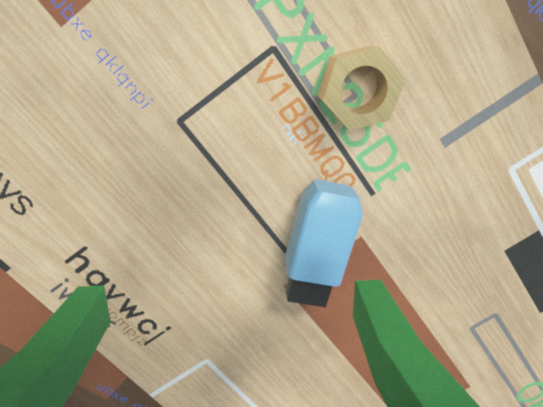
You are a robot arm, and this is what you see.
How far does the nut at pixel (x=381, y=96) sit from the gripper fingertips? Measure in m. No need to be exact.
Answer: It's 0.09 metres.
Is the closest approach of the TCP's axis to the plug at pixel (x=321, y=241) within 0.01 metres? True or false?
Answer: false
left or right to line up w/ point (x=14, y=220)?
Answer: Left, that's it.
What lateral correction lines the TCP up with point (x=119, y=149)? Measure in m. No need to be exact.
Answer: 0.05 metres left, more or less.
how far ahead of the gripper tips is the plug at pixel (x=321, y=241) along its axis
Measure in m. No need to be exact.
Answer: It's 0.05 metres.
